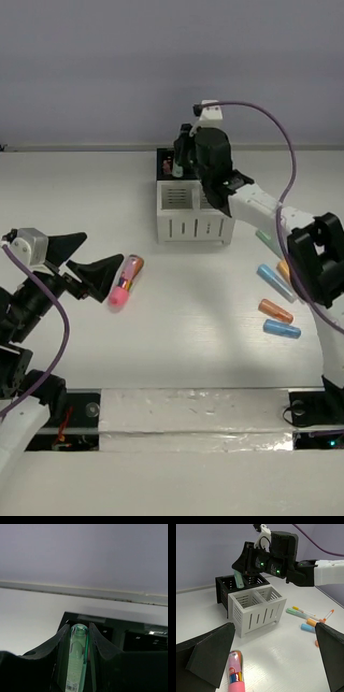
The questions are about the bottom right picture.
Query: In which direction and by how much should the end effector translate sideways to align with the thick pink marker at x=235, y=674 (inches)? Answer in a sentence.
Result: Measured left/right from the fingertips, the thick pink marker at x=235, y=674 sits 4.5 inches to the left.
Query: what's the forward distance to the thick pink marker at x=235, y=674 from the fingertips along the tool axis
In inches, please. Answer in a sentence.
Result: Measured along the approach axis, the fingertips are short of the thick pink marker at x=235, y=674 by 0.6 inches.
